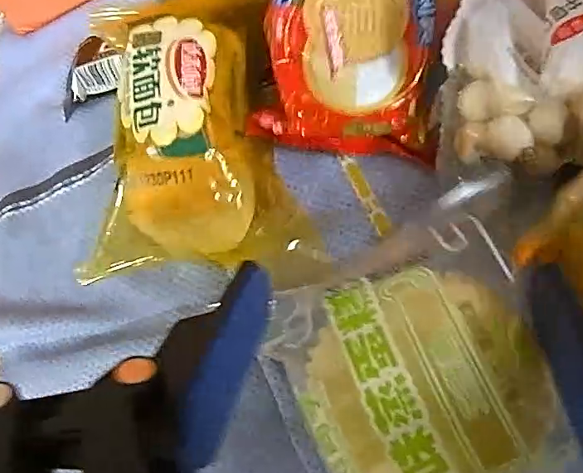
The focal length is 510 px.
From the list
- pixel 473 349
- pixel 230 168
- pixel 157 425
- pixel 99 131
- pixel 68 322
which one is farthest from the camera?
pixel 99 131

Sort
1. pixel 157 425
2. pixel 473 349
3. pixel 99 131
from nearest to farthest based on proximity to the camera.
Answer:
pixel 157 425
pixel 473 349
pixel 99 131

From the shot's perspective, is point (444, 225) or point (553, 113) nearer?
point (553, 113)

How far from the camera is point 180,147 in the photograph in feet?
0.464

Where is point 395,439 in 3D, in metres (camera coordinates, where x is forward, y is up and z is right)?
(0.108, -0.047, 0.021)

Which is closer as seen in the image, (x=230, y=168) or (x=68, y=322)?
(x=230, y=168)

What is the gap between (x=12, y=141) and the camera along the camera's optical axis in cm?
20.7

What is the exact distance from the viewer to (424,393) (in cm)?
10.8

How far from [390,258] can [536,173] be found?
50 millimetres

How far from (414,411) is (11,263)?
16.1 cm

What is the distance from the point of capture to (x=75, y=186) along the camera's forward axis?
7.43 inches

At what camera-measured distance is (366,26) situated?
0.136 metres

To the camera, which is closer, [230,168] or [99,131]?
[230,168]

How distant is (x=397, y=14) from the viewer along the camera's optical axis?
5.28 inches

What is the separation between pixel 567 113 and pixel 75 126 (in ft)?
0.609

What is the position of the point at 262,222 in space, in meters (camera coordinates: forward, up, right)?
(0.155, 0.004, -0.009)

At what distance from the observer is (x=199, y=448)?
0.079 m

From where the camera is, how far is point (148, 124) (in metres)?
0.141

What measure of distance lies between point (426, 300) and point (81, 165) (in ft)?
0.476

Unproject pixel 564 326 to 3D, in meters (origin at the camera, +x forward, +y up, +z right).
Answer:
(0.086, -0.019, 0.051)

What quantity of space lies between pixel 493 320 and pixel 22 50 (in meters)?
0.249

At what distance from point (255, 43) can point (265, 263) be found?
0.071m

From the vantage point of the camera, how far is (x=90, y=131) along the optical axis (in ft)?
0.645
